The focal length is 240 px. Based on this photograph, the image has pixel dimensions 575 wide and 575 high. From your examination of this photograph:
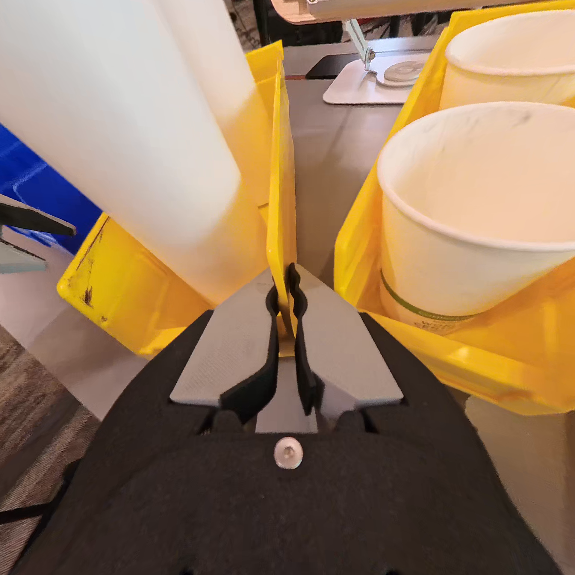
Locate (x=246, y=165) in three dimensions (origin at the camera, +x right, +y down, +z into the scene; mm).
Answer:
(-40, -118, 232)

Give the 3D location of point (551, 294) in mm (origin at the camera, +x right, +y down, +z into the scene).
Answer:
(130, 3, 119)

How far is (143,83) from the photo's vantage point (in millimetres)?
78

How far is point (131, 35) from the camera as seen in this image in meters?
0.071

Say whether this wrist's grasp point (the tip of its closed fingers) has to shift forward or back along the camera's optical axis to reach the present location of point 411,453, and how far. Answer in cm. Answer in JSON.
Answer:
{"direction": "back", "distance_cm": 10.3}

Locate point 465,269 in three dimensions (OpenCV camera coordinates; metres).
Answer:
(0.069, -0.007, 0.094)

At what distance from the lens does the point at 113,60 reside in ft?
0.232

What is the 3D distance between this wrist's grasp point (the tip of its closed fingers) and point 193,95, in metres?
0.091

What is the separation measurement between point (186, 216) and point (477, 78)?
7.11 inches

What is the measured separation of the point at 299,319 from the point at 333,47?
0.676 metres

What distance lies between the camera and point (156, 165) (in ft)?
0.304

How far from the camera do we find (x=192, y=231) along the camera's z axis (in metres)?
0.119

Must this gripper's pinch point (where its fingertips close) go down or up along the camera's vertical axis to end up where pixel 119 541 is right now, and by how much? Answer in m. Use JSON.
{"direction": "down", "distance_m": 0.055}

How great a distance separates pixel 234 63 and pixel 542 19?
0.669 feet

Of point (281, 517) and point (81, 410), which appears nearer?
point (281, 517)

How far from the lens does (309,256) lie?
0.228 m

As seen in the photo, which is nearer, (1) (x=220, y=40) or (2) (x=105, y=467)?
(2) (x=105, y=467)

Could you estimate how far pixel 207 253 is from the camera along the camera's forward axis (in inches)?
5.17

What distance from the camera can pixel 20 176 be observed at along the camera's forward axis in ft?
1.078

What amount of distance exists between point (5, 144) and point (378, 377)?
0.503 m

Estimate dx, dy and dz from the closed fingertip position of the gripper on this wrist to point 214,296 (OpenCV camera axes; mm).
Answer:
(-49, 20, 11)

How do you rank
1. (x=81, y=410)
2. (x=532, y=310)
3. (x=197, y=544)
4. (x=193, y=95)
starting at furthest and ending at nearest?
(x=81, y=410)
(x=532, y=310)
(x=193, y=95)
(x=197, y=544)

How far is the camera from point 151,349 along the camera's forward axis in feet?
0.475

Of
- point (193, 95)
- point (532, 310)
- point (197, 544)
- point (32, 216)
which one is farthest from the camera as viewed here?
point (32, 216)

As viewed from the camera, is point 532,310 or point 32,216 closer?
point 532,310

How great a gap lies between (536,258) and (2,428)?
1.717 meters

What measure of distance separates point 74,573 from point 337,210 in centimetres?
26.4
